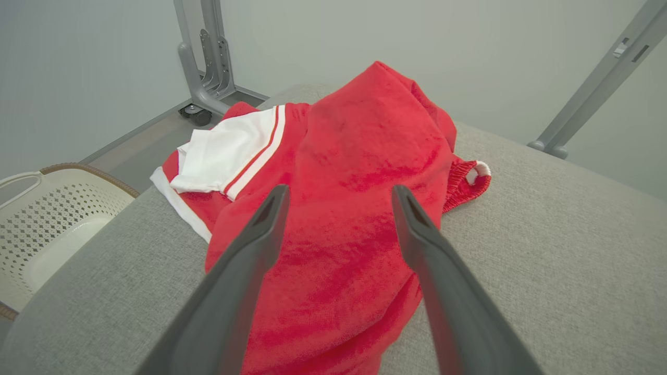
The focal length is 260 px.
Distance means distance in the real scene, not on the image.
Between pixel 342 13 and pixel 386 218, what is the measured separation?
649 mm

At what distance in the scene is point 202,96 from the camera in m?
0.785

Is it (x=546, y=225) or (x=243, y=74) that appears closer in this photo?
(x=546, y=225)

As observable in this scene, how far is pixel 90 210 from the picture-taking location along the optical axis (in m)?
0.543

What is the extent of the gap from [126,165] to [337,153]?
77.3 centimetres

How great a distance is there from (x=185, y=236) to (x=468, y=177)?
280 millimetres

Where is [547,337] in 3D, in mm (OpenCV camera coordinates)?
(160, 118, 181)

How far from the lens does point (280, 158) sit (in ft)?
0.850

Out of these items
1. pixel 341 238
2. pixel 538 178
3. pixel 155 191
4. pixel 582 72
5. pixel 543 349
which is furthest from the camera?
pixel 582 72

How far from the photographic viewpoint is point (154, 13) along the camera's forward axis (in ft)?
1.939

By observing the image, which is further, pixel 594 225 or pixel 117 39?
pixel 117 39

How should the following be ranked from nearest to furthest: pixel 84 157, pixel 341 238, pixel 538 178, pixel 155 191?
pixel 341 238 < pixel 155 191 < pixel 538 178 < pixel 84 157

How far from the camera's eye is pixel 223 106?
794mm

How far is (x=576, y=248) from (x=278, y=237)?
30.1cm

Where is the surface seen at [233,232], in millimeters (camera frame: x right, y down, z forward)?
(-64, 34, 164)

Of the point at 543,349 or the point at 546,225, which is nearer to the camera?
the point at 543,349

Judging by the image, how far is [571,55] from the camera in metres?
0.501

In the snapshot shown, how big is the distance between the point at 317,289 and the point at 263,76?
2.739 feet

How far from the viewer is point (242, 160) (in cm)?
25.1

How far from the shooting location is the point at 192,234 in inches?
8.26

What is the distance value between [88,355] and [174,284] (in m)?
0.063

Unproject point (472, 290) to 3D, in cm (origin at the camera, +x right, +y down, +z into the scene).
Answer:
(3.5, 2.8, 6.3)

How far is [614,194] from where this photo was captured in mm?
317
